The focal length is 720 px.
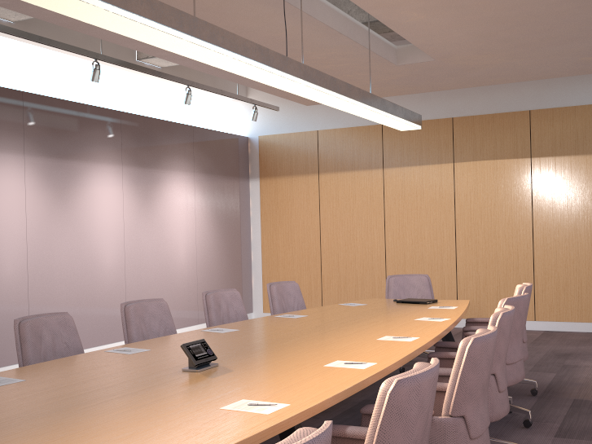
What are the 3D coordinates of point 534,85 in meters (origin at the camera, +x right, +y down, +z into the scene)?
(3.29, -1.88, 9.90)

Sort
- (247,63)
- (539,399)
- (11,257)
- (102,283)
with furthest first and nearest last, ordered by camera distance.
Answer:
1. (102,283)
2. (11,257)
3. (539,399)
4. (247,63)

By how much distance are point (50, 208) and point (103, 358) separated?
4465 millimetres

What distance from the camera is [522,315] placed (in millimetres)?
5110

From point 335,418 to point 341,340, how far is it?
4.15 feet

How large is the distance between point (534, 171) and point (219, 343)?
6.68m

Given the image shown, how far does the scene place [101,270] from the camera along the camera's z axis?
8.86 meters

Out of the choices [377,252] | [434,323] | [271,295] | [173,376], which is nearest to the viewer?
[173,376]

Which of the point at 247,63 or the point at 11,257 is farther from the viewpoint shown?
the point at 11,257

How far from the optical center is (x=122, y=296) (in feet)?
30.1

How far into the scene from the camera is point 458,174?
34.1 feet

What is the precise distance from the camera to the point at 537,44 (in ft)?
21.5

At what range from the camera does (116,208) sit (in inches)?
359

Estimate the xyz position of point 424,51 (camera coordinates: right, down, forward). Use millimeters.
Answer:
(1203, -1590, 6751)

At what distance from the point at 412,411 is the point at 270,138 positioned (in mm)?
9640

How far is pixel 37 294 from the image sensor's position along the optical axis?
7968 mm

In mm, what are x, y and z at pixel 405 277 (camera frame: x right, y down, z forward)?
(1187, 598, 7754)

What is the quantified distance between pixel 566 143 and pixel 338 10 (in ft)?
16.3

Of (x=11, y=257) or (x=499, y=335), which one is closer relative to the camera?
(x=499, y=335)

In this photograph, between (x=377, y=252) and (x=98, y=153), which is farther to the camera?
(x=377, y=252)

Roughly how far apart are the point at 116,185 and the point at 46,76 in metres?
1.52

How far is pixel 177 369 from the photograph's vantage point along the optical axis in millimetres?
3728

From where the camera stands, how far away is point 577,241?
31.6ft
